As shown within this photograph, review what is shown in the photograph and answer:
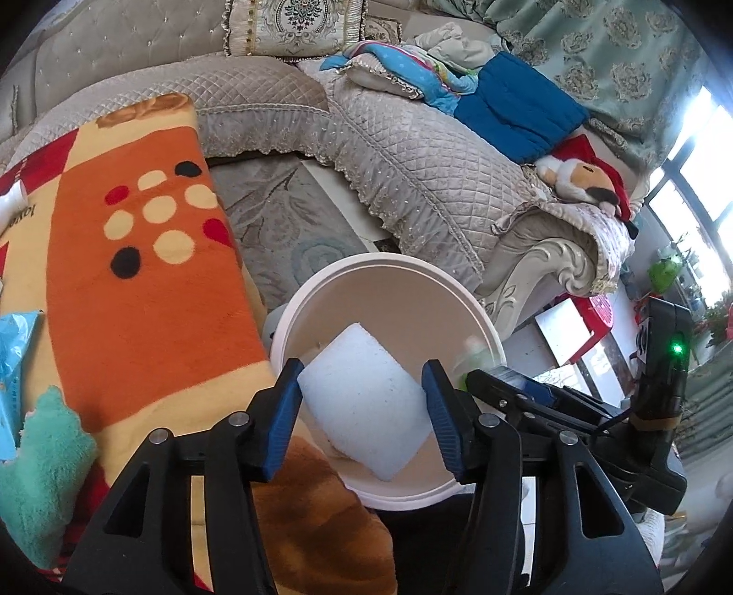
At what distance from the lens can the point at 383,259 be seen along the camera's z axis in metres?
0.305

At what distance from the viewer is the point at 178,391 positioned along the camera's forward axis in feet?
0.417

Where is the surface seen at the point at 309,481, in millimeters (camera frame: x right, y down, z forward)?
(-28, 98, 126)

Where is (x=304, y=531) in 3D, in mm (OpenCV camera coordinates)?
(-30, 120, 107)

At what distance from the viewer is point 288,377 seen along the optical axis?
10.3 centimetres

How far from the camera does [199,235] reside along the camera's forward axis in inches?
7.26

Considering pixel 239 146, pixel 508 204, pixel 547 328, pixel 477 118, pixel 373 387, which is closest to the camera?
pixel 373 387

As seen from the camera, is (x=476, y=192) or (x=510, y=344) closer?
(x=476, y=192)

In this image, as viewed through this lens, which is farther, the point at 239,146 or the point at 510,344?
the point at 239,146

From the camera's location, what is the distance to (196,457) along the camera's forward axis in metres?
0.061

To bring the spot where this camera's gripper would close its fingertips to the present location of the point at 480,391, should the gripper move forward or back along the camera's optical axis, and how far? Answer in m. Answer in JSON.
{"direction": "forward", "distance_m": 0.047}

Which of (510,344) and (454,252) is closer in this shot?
(454,252)

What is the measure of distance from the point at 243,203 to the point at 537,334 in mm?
1029

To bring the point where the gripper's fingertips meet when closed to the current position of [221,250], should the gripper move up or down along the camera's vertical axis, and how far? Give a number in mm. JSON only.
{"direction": "up", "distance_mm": 71}

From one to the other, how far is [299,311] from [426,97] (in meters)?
0.898

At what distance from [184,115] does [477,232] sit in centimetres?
60.3

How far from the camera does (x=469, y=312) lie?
33.0 cm

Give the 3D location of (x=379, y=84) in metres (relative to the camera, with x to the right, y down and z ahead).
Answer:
(0.055, -0.723, 0.749)

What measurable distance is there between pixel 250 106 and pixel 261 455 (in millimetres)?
1054

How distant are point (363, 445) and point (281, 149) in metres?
1.152

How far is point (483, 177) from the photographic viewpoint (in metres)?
0.598

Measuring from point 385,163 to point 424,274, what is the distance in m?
0.575

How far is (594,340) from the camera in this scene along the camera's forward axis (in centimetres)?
79.7

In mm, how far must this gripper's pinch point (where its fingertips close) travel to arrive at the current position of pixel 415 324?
280

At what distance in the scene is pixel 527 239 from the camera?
1.701 ft

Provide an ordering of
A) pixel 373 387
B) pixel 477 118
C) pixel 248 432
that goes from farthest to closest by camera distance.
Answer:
pixel 477 118, pixel 373 387, pixel 248 432

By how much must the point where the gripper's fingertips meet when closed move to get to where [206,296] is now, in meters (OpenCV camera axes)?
(-0.102, -0.037, 0.034)
